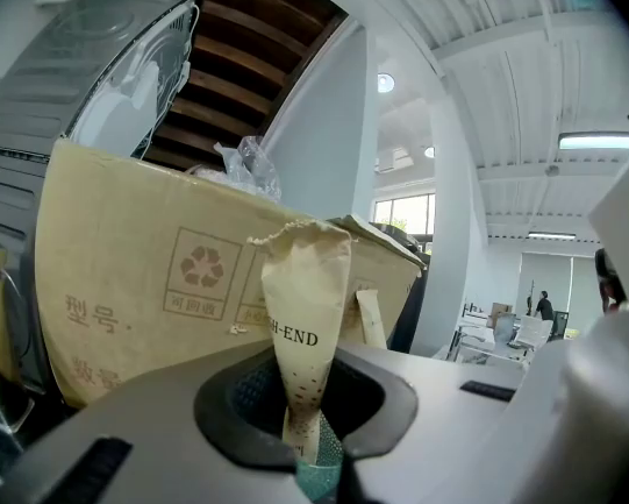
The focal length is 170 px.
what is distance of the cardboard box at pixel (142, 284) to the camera 9.9 cm
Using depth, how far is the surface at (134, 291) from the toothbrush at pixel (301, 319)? 13.9 cm
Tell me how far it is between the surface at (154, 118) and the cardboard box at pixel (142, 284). 84.7 cm
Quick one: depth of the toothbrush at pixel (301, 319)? 6.9 cm
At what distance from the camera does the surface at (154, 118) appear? 44.0 cm
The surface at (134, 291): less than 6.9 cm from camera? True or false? False
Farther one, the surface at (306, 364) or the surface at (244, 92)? The surface at (244, 92)
